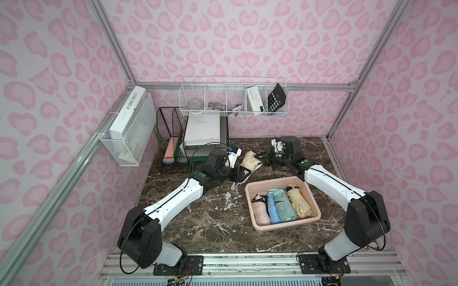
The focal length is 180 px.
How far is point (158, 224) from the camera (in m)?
0.427
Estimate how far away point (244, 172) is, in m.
0.768
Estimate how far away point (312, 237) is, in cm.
82.1
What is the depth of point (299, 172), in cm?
63.7
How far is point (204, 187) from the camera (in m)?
0.585
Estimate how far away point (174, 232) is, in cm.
84.0
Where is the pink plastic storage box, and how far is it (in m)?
(278, 202), 0.824 m
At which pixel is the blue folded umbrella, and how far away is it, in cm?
(275, 218), 79.3 cm
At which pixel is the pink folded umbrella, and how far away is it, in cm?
(262, 214), 81.6 cm
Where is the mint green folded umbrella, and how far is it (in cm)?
(286, 212), 76.8 cm
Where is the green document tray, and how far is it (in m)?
(195, 153), 0.696 m
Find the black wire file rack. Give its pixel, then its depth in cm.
(177, 150), 107.6 cm
